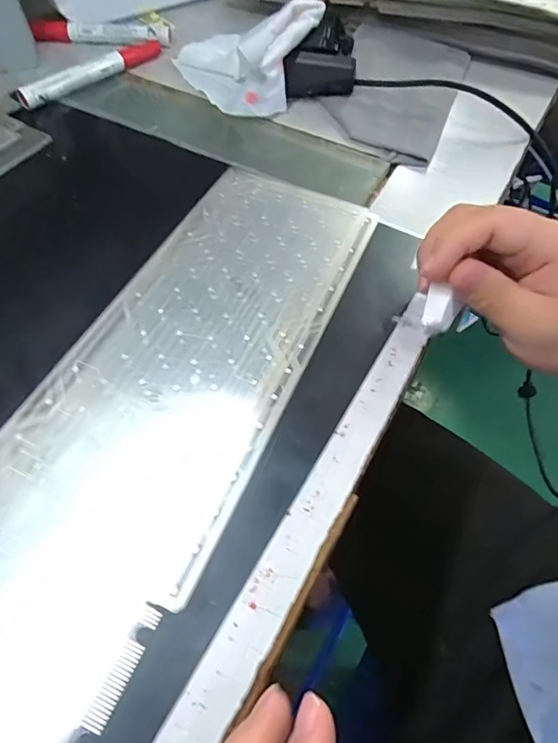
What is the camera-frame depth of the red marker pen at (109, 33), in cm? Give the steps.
Edge pixels: (31, 31), (171, 33)
Actual span across the line of sight ~ 13.8 cm
Span in the image = sqrt((171 - 31)**2 + (33 - 31)**2) = 140 px
Focal length ~ 480 px
Distance = focal length * actual span / span in the image = 480 * 13.8 / 140 = 47.3 cm
